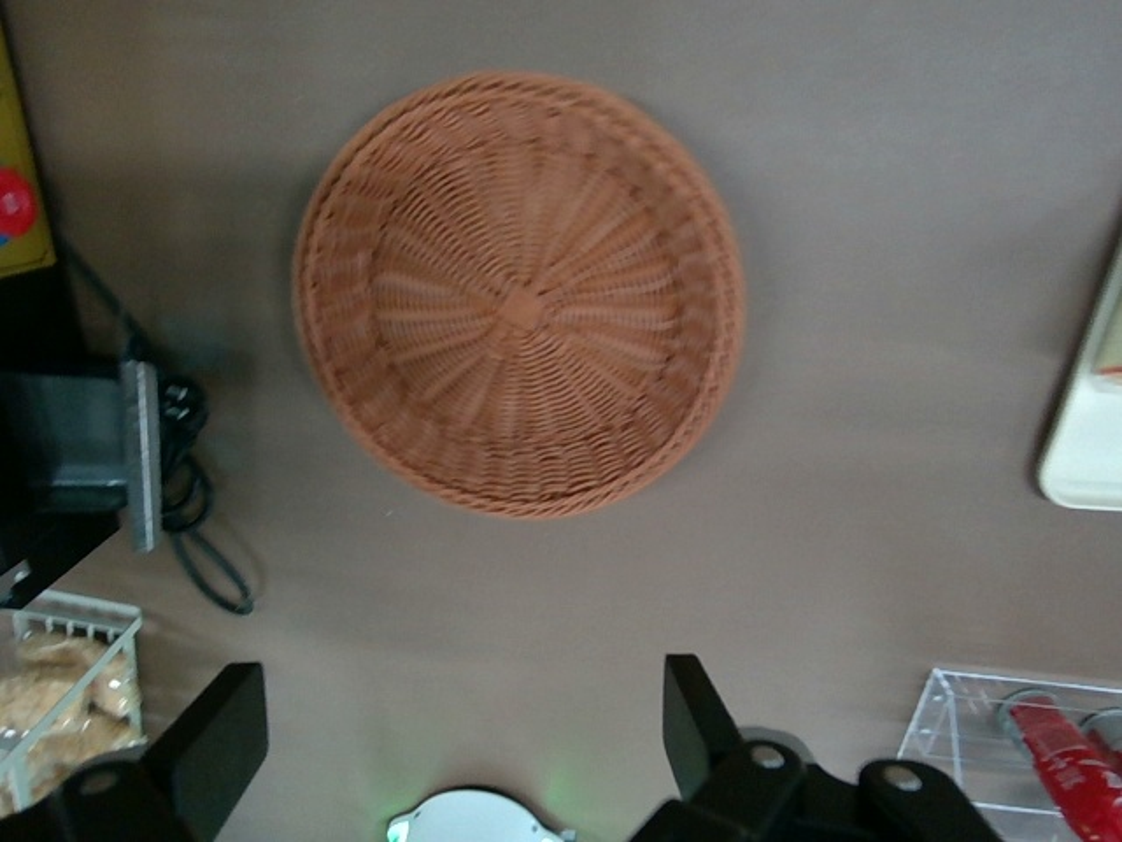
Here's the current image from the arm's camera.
The span of the round reddish-brown wicker basket from edge to edge is 0.290 m.
